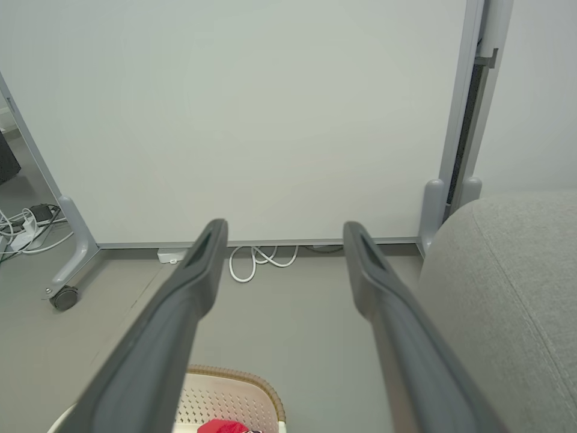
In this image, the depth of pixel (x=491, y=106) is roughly 565 millimeters.
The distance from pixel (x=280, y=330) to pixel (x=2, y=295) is 858 millimeters.
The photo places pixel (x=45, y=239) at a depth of 1083 millimeters.
